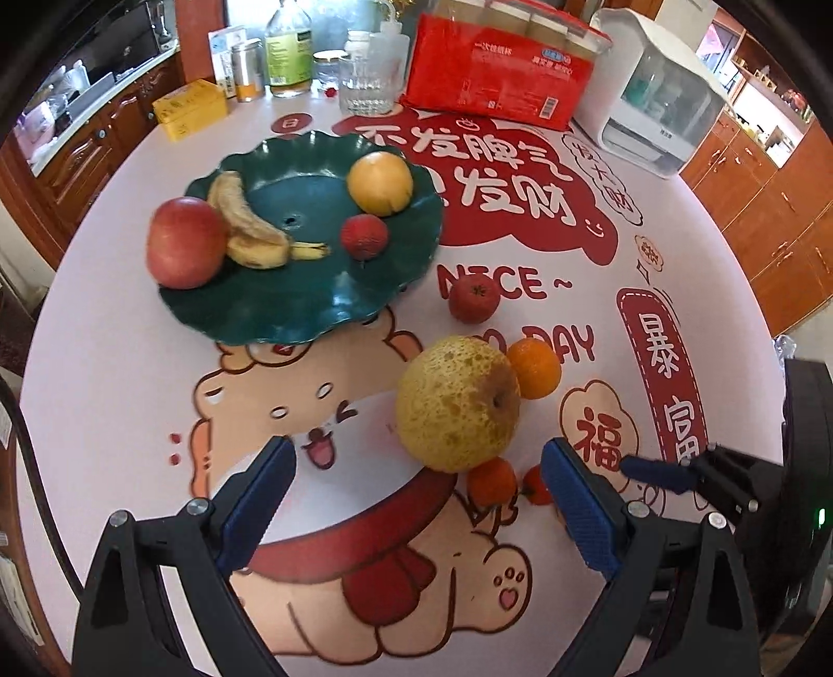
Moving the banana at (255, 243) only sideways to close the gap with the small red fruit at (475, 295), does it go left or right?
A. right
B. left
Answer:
A
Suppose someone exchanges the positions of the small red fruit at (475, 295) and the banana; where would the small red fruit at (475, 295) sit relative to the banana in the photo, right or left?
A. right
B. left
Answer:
B
